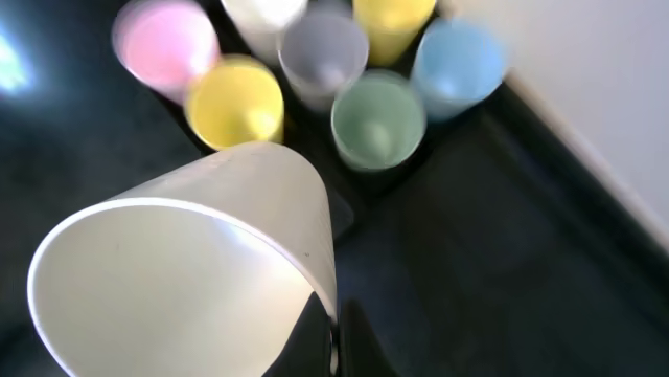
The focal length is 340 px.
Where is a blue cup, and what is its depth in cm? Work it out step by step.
Location: (458, 73)
Edges: (414, 87), (494, 39)
Size in the image = √((494 − 414)² + (87 − 39)²) = 93 px
Real size ≈ 7.6 cm
Distance from the camera = focal length × real size / size in the image = 340 × 7.6 / 93 = 27.8 cm
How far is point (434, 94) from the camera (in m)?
0.272
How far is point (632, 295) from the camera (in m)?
0.342
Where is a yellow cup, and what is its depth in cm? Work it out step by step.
Location: (235, 98)
Edges: (185, 106), (281, 96)
Size in the image = √((281 − 185)² + (106 − 96)²) = 97 px
Real size ≈ 7.6 cm
Distance from the camera = focal length × real size / size in the image = 340 × 7.6 / 97 = 26.6 cm
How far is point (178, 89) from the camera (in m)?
0.283
